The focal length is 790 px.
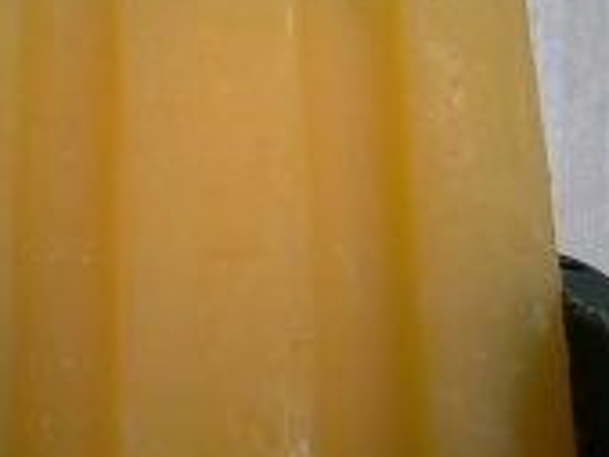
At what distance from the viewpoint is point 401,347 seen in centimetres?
7.8

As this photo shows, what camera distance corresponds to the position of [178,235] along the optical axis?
74 millimetres

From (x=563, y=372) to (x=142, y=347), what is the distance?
0.040m

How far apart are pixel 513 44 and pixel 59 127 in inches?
1.86

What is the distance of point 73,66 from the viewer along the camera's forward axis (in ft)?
0.251

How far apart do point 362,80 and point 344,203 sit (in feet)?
0.043

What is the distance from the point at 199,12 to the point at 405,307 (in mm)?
36

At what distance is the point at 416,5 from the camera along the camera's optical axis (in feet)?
0.281

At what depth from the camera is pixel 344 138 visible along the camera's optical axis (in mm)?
81

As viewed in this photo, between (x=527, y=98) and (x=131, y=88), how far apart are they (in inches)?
1.58

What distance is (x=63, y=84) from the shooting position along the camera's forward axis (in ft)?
0.250

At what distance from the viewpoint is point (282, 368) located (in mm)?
74

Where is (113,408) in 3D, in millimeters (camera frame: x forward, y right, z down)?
(70, -17, 17)

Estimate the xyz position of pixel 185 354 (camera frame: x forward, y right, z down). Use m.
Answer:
(0.072, -0.011, 0.012)

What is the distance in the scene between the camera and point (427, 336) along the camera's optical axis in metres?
0.078

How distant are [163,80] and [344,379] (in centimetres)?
3.4

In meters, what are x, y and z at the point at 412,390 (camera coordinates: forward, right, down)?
(0.077, 0.010, 0.015)

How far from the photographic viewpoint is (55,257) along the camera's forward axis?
7.2cm
